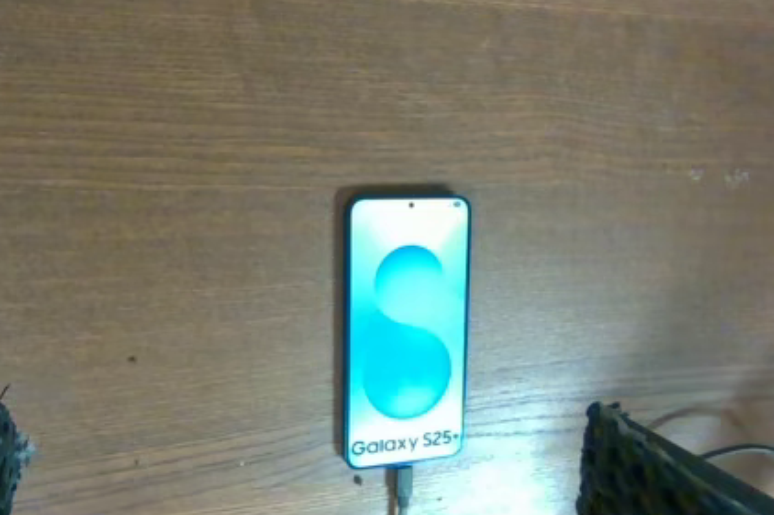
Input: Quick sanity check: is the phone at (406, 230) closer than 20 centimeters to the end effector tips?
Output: No.
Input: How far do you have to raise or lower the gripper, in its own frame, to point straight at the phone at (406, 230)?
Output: Down 7.6 centimeters.
